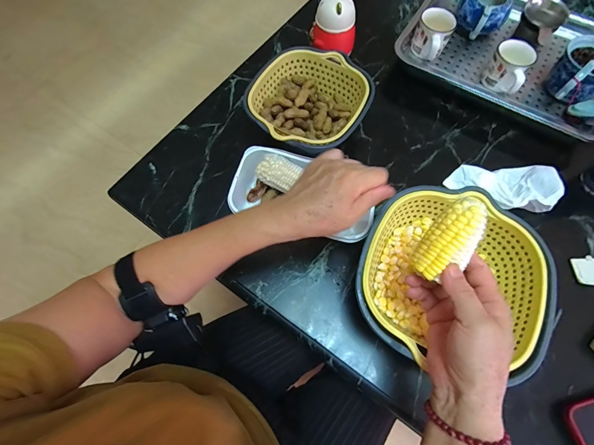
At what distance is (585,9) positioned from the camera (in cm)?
60.7

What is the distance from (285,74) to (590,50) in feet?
1.522

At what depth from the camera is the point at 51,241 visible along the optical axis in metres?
1.057

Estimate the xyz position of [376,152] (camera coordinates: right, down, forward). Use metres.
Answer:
(0.127, -0.111, 0.484)

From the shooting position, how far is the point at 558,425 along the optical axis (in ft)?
1.162

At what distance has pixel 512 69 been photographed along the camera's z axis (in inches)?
17.95

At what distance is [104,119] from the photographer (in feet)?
4.010

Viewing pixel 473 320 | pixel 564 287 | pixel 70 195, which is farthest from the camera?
pixel 70 195

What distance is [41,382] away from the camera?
0.678 feet

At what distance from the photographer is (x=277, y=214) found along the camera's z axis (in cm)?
29.0

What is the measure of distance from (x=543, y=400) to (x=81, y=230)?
128.3 centimetres

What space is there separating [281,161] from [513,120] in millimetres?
405

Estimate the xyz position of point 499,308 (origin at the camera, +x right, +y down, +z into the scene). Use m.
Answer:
(0.168, 0.071, 0.253)

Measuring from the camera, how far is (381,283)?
378 mm

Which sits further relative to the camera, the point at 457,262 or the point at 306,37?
the point at 306,37

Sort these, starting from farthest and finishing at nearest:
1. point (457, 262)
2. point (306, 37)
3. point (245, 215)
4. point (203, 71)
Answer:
point (203, 71)
point (306, 37)
point (245, 215)
point (457, 262)

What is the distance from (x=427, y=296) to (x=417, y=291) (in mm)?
15

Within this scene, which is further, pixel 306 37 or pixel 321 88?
pixel 306 37

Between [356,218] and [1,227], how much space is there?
1252 mm

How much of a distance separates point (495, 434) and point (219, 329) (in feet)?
1.254

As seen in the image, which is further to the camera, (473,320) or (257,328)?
(257,328)

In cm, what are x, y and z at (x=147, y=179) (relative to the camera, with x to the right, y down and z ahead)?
(-23.1, -6.6, 47.1)

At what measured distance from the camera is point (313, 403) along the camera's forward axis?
17.84 inches
